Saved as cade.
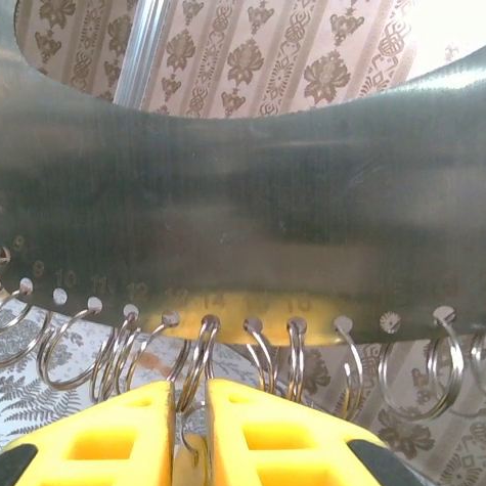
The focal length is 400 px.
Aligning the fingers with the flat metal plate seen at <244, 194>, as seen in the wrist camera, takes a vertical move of 4.5 cm up.
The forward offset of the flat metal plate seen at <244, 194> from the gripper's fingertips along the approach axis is 1.3 cm.
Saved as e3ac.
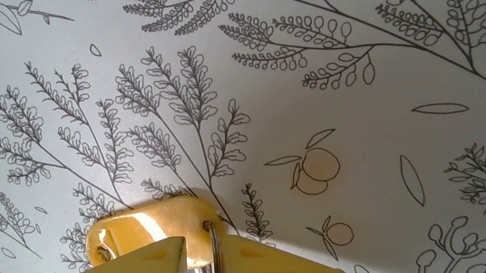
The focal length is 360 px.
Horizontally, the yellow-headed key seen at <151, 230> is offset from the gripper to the left.
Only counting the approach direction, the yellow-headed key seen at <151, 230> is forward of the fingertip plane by 1.5 cm.
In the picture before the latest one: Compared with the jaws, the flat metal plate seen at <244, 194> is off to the right.
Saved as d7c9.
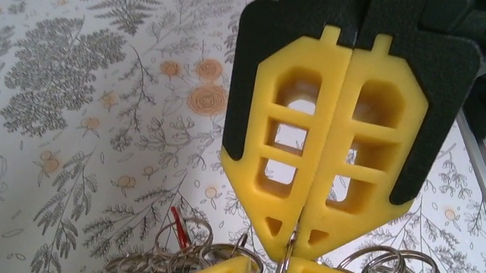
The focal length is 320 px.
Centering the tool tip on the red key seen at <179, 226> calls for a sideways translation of 6.3 cm left.
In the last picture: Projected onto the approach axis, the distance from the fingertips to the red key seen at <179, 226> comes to 12.0 cm.
